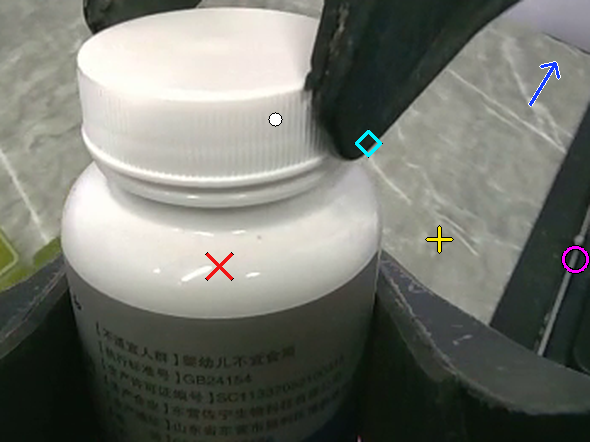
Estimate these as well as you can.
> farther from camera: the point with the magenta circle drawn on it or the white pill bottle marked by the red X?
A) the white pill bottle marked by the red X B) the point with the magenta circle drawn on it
B) the point with the magenta circle drawn on it
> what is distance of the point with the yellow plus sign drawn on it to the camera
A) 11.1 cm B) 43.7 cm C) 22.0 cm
B) 43.7 cm
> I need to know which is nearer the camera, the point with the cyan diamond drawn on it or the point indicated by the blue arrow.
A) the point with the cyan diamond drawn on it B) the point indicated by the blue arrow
A) the point with the cyan diamond drawn on it
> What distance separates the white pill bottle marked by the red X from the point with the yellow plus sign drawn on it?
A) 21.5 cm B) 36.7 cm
B) 36.7 cm
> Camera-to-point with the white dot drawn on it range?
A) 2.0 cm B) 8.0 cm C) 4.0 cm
B) 8.0 cm
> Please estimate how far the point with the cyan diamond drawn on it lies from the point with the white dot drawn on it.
1.3 cm
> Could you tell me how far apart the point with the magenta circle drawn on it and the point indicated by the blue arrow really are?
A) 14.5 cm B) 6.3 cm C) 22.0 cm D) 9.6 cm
C) 22.0 cm
